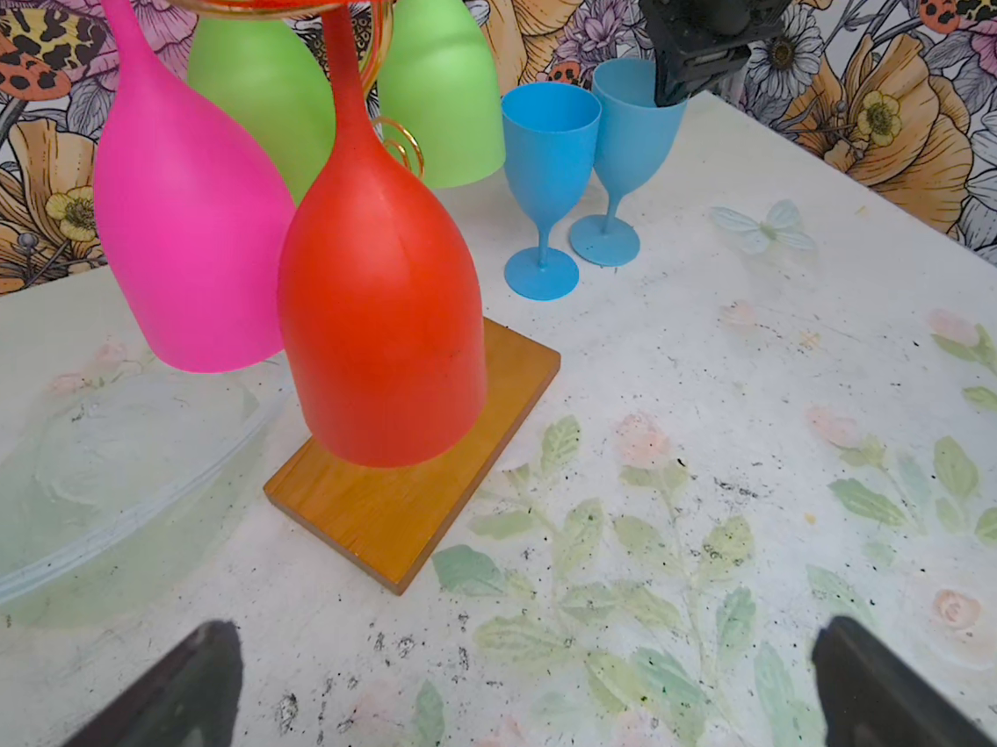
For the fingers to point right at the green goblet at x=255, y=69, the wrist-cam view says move up.
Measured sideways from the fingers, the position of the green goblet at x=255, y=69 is 132mm left.
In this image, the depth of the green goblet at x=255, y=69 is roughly 295mm.
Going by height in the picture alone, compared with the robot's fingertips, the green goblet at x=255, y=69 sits higher.
